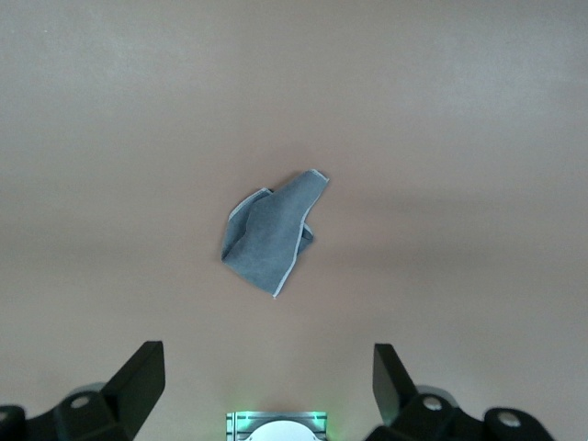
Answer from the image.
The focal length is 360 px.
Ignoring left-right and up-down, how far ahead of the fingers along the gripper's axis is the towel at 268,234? About 39.1 centimetres.
